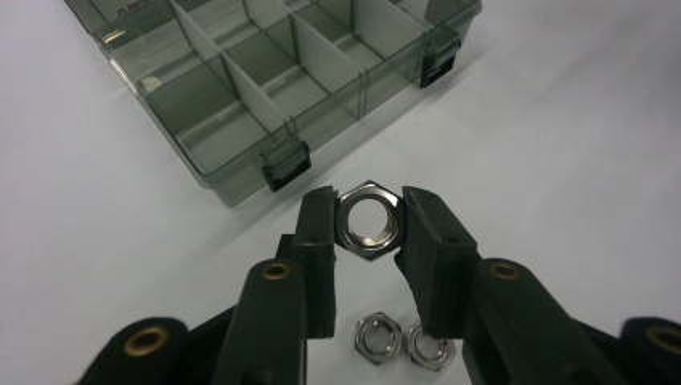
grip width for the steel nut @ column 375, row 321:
0.020 m
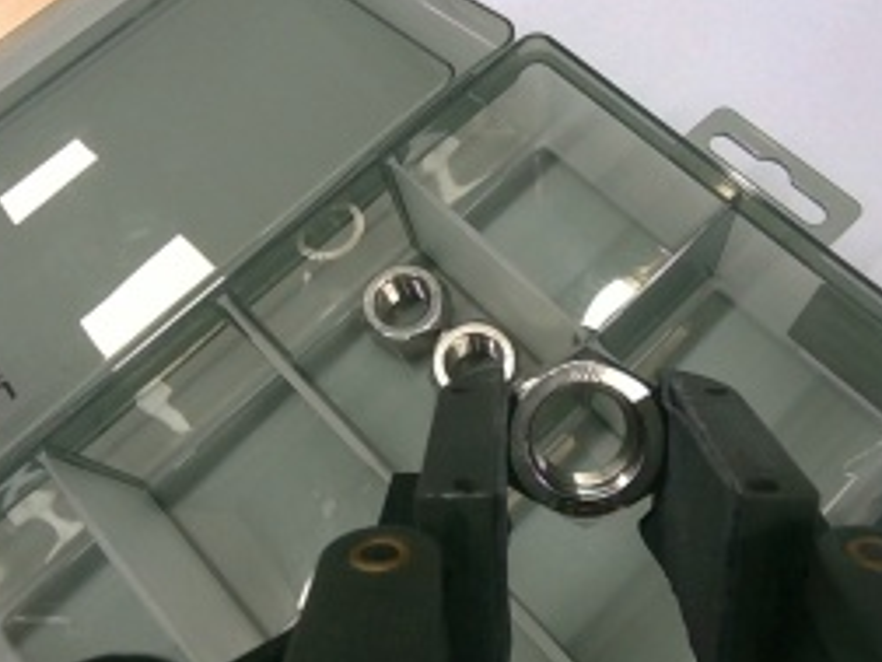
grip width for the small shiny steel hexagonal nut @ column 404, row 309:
0.021 m
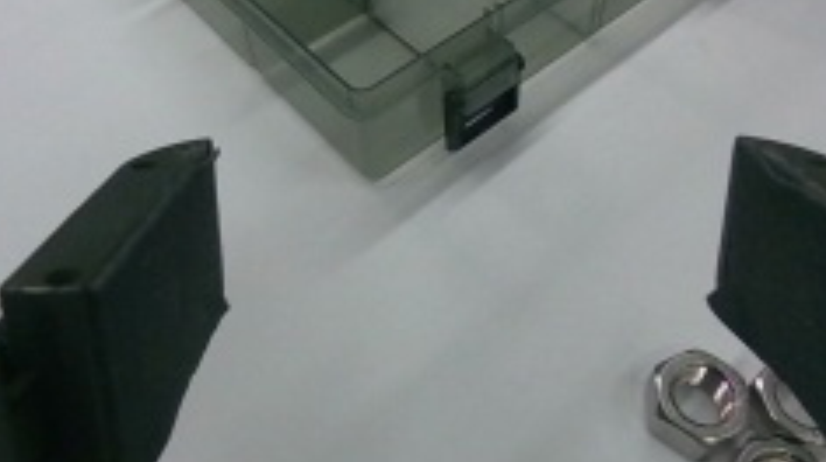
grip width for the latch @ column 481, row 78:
0.028 m
